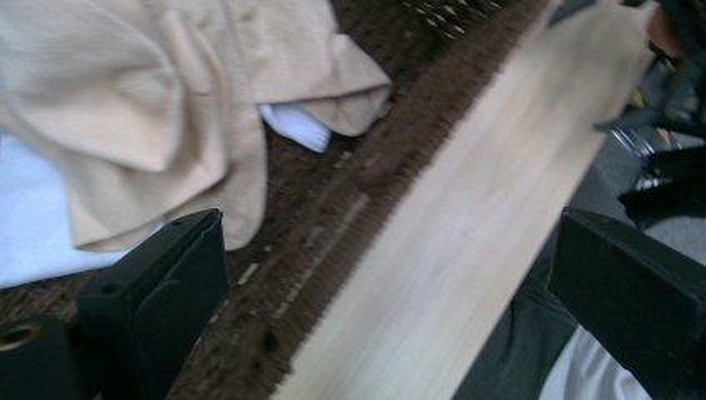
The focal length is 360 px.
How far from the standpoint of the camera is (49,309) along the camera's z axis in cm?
19.0

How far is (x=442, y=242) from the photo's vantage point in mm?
281

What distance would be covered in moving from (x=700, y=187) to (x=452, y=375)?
460mm

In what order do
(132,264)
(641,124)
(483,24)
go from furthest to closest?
(641,124) → (483,24) → (132,264)

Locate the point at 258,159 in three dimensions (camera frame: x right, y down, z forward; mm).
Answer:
(-58, -25, 224)

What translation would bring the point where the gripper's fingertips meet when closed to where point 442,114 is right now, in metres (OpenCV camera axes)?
(0.030, -0.046, 0.048)

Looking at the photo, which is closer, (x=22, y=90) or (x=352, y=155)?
(x=22, y=90)

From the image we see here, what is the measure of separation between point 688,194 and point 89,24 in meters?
0.663

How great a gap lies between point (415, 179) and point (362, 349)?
0.157 meters

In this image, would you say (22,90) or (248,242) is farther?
(248,242)

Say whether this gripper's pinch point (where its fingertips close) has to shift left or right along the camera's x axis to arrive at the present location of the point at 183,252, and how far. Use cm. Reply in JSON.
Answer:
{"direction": "left", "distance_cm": 4.4}

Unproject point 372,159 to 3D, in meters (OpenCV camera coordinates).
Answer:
(0.010, -0.022, 0.196)

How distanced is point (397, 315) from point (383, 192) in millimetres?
143

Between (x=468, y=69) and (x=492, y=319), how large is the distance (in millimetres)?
206

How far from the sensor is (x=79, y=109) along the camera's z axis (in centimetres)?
16.5

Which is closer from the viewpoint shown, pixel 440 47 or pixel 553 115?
pixel 440 47

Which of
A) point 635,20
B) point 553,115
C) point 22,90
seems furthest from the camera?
point 635,20

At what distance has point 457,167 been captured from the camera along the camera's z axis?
0.290 meters

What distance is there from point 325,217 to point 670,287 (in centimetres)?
14.7

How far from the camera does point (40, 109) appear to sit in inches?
6.35

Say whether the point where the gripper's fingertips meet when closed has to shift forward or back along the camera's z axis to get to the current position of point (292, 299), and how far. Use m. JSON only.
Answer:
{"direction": "forward", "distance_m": 0.035}

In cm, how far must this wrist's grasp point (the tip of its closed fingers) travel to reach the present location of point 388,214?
3.0

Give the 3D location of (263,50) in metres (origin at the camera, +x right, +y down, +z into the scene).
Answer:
(-0.055, -0.092, 0.221)

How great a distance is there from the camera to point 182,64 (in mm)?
183

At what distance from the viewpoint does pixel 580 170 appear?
1.109 feet

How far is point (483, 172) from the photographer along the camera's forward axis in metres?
0.299

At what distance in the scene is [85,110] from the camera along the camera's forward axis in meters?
0.167
